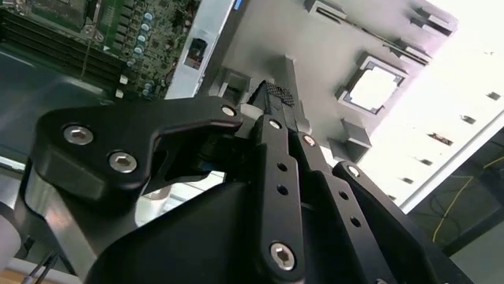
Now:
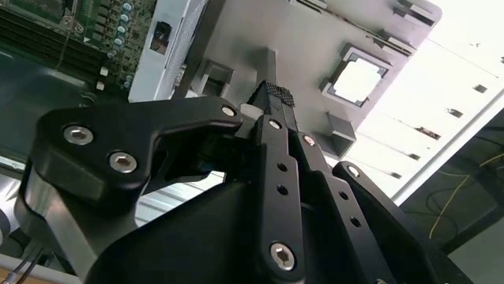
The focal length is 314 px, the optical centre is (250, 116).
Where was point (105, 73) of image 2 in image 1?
[125, 81]
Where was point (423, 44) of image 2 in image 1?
[440, 53]
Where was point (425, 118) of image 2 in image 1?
[440, 124]
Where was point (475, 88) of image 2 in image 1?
[489, 95]
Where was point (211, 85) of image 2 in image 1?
[229, 92]
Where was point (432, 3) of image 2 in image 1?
[449, 13]
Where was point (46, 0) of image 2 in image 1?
[67, 10]
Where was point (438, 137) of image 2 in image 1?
[451, 143]
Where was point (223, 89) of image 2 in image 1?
[242, 97]
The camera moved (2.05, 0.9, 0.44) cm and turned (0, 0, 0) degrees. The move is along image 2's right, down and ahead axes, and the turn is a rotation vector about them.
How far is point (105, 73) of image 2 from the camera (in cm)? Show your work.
Match in image 1: (125, 81)
Lens distortion: small
Without the rotation = (125, 81) rotated by (0, 0, 0) degrees = (125, 81)
Shift in x = 125 - 105 = 20 px
Pixels from centre = 125 - 250 = -125 px
Depth = (focal length · move right - pixels from centre · move ahead) / shift = (314 · 2.05 - (-125) · 0.44) / 20 = (643.7 - (-55)) / 20 = 698.7 / 20 = 34.9 cm
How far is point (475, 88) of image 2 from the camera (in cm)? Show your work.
Match in image 1: (489, 95)
Lens distortion: small
Without the rotation = (489, 95) rotated by (0, 0, 0) degrees = (489, 95)
Shift in x = 489 - 475 = 14 px
Pixels from centre = 489 - 250 = 239 px
Depth = (focal length · move right - pixels from centre · move ahead) / shift = (314 · 2.05 - 239 · 0.44) / 14 = (643.7 - 105.16) / 14 = 538.54 / 14 = 38.5 cm
